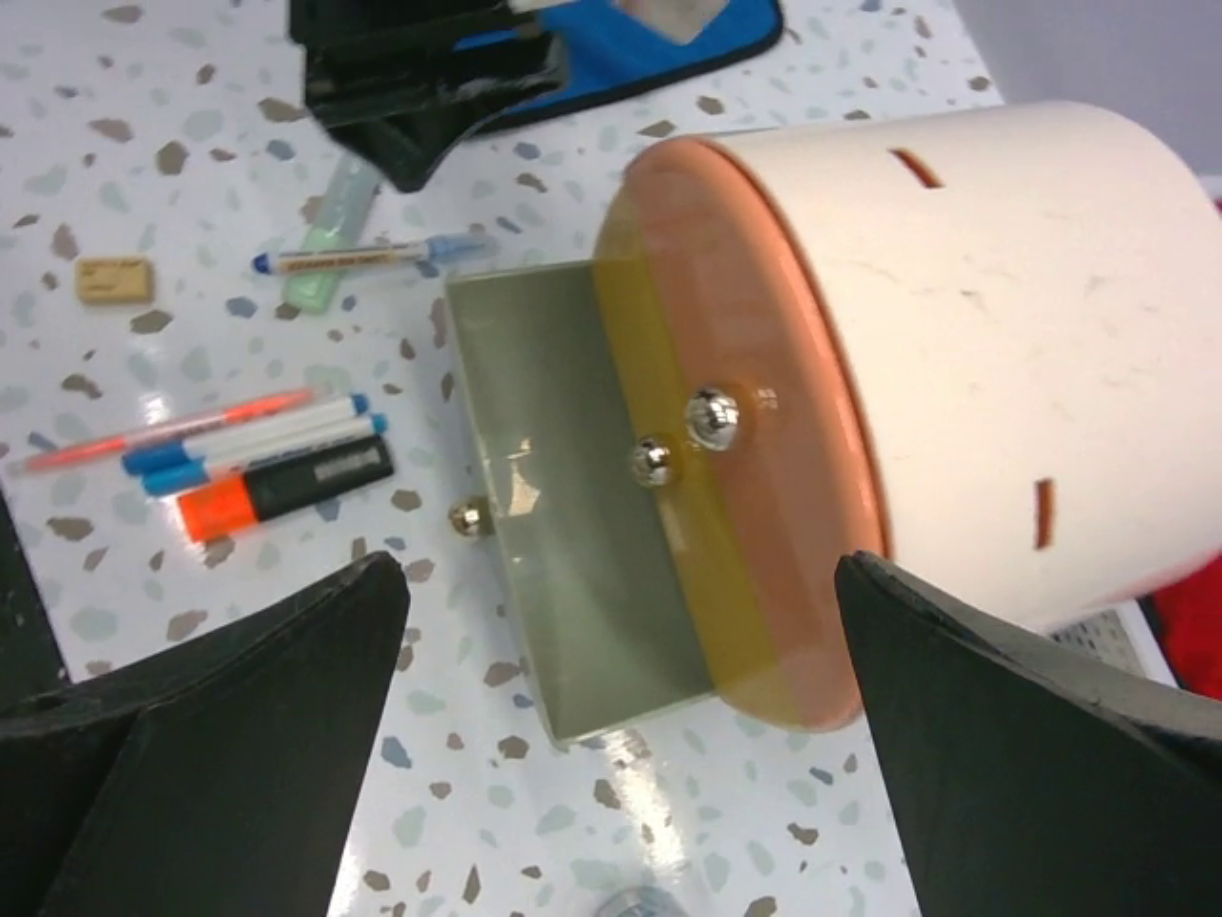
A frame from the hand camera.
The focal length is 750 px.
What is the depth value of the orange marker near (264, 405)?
around 39.8 centimeters
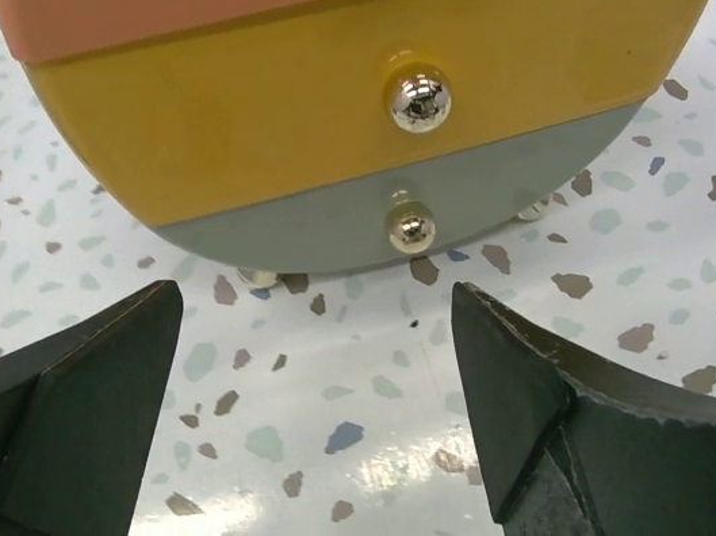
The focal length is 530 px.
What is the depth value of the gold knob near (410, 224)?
around 23.0 centimeters
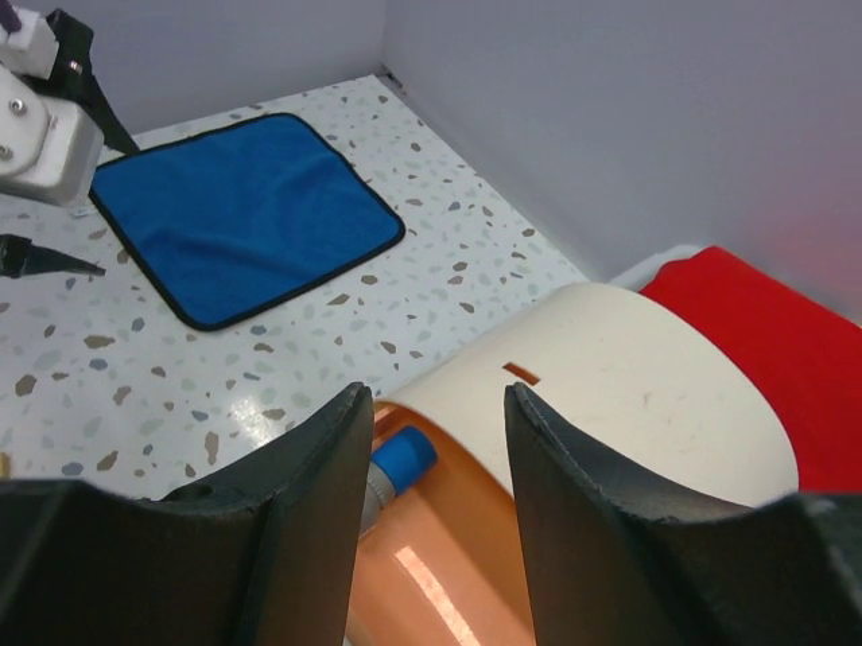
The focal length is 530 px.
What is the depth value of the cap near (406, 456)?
around 28.7 centimeters
